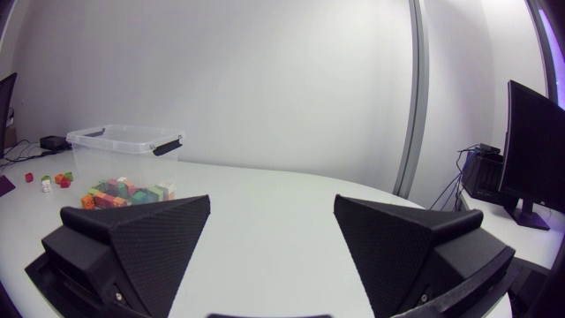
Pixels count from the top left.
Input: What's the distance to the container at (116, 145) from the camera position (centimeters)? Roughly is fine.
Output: around 27 cm
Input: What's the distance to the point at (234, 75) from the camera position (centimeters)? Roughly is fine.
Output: around 74 cm
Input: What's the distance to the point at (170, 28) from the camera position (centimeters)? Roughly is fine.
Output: around 67 cm
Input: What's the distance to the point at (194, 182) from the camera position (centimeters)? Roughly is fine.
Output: around 60 cm
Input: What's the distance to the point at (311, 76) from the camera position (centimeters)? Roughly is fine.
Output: around 76 cm
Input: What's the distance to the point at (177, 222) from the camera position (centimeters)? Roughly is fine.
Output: around 7 cm
